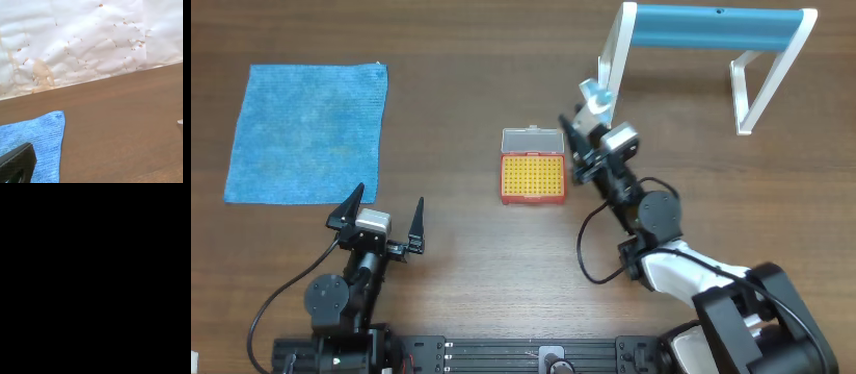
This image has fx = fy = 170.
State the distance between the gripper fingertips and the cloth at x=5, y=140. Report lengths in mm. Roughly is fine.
381 mm

